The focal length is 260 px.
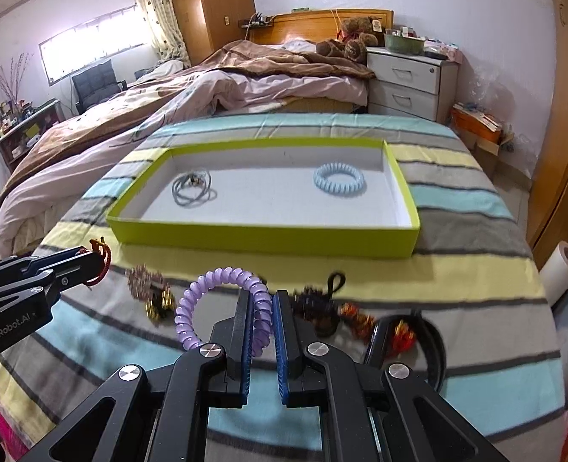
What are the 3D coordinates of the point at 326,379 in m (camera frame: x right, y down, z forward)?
(0.013, 0.044, 0.068)

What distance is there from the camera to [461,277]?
0.568 feet

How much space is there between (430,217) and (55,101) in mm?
2890

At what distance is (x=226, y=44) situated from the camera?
1.87 m

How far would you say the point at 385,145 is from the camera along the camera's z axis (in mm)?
269

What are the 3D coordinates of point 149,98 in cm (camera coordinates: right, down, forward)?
(-68.5, -70.1, 111.2)

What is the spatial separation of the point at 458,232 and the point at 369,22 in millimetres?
1558

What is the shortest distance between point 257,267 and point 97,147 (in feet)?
2.30

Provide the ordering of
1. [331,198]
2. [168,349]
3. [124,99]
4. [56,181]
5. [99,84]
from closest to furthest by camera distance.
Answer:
[168,349] < [331,198] < [56,181] < [124,99] < [99,84]

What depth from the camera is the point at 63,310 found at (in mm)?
171

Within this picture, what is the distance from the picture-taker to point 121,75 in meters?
2.03

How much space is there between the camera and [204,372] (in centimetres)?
6.7

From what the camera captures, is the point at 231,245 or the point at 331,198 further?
the point at 331,198

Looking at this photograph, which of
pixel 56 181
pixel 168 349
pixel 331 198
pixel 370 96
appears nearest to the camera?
pixel 168 349

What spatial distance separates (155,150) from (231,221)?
27.0 cm

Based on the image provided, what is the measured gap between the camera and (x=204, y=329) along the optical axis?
165mm

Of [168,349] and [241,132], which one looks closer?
[168,349]

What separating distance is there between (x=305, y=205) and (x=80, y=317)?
234 mm

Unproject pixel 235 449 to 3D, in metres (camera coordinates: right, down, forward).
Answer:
(-0.023, 0.119, 0.103)

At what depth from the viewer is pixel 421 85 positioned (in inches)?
37.30

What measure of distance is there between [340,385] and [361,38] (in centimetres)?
149.5

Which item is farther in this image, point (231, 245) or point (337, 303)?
point (231, 245)

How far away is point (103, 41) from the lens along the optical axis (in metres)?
1.72
